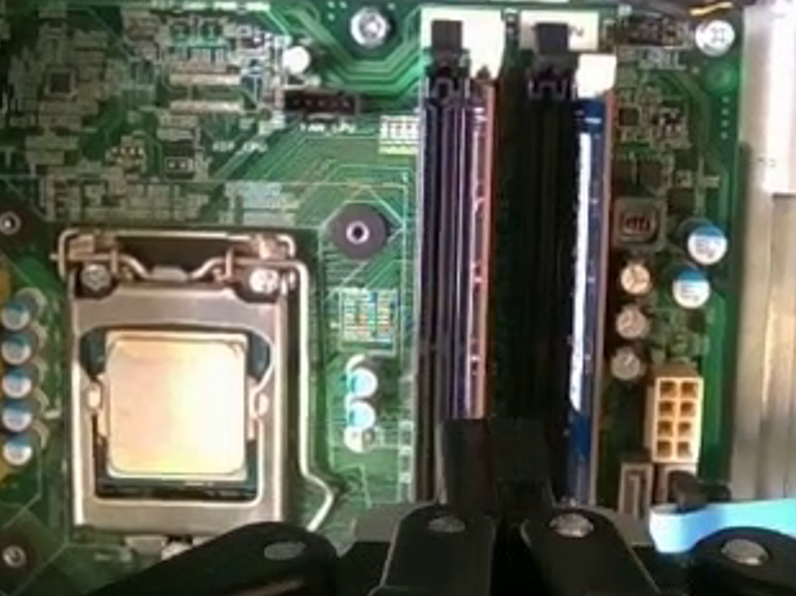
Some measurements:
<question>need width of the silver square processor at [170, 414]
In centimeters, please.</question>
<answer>It measures about 3.1 cm.</answer>
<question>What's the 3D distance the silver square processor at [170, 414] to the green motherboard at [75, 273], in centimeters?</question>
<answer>They're about 3.6 cm apart.</answer>
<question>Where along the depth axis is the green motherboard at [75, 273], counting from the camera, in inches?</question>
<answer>The camera is 8.5 in from the green motherboard at [75, 273].</answer>
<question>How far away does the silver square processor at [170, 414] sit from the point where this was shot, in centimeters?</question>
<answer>That's 21.6 cm.</answer>
